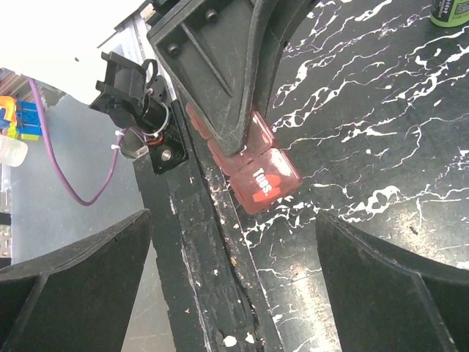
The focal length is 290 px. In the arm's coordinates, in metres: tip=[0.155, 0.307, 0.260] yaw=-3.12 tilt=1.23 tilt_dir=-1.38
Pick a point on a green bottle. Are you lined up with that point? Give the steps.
Green bottle: pixel (448, 12)
Where the gripper would land if it went straight down: (316, 252)
Gap right in the picture ≈ 0.186 m
Gap up in the picture ≈ 0.267 m
Picture right, in the arm's axes = (cos(yaw), sin(yaw)) = (cos(-3.12), sin(-3.12)) = (-1.000, -0.022)
Picture up, in the arm's axes = (-sin(yaw), cos(yaw)) = (0.022, -1.000)
Move = gap right × picture right + gap up × picture up = 0.186 × (-1.000, -0.022) + 0.267 × (0.022, -1.000) = (-0.180, -0.271) m
Target = tip + move = (0.155, 0.307) + (-0.180, -0.271) = (-0.025, 0.036) m
Length of the move = √((-0.180)² + (-0.271)²) = 0.325 m
Lined up (within 0.02 m)? 0.325 ≥ 0.02, so no
